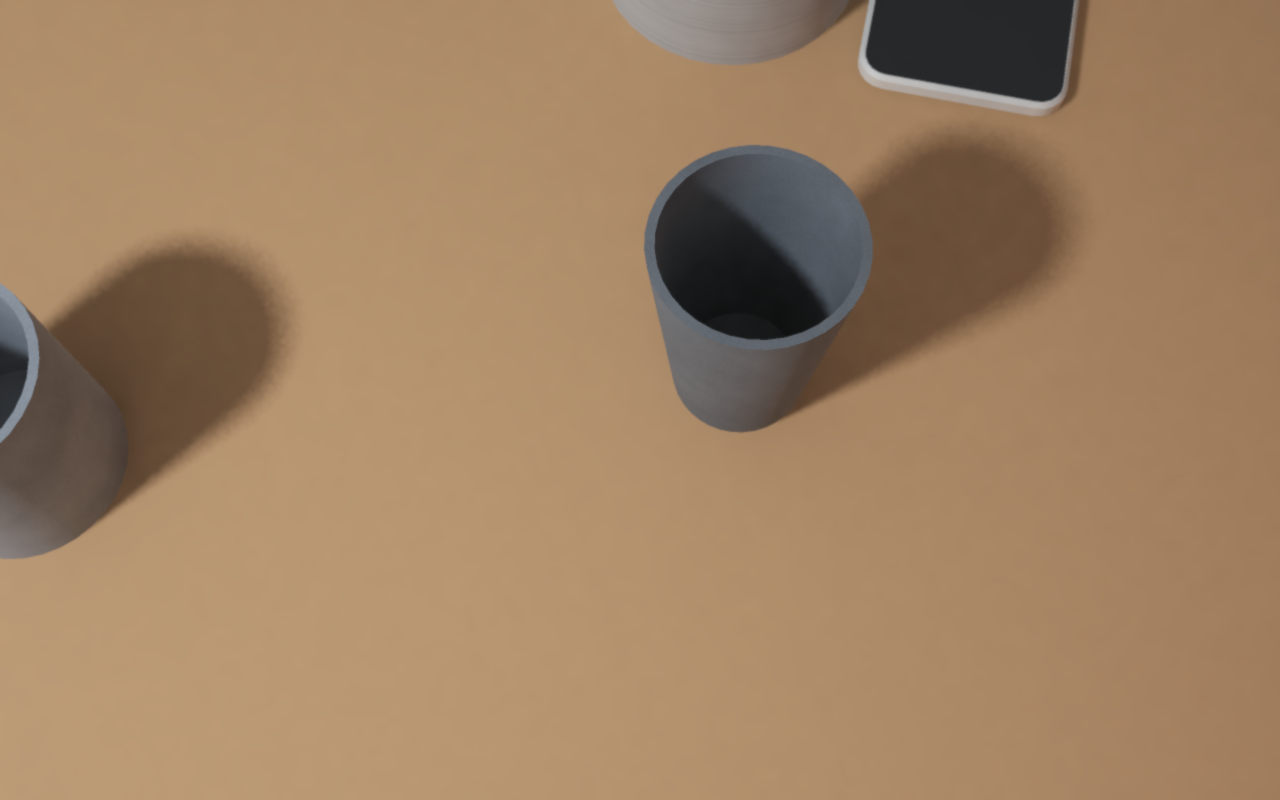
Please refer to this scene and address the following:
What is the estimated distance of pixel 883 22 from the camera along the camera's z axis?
54.9 cm

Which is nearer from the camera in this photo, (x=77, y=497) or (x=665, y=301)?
(x=665, y=301)

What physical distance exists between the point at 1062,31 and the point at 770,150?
0.590 ft

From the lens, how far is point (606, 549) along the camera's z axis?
485 millimetres

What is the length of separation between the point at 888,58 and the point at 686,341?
180 mm

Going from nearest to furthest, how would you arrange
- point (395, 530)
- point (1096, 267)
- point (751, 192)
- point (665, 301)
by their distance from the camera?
point (665, 301), point (751, 192), point (395, 530), point (1096, 267)

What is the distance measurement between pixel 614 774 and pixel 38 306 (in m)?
0.260

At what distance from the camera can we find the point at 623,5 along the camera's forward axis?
553mm

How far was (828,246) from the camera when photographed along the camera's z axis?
0.447 m

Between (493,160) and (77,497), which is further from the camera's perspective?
(493,160)

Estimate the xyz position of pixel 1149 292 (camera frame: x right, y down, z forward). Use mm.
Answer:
(180, -38, 518)

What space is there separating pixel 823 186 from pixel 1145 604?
6.97 inches

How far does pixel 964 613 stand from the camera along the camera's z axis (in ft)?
1.565

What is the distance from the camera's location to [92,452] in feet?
1.532

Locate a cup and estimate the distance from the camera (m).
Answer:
(753,278), 0.490 m

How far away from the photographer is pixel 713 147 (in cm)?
53.9

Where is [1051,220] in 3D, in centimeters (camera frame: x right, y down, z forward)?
(14.8, -6.5, 52.8)

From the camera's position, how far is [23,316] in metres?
0.429
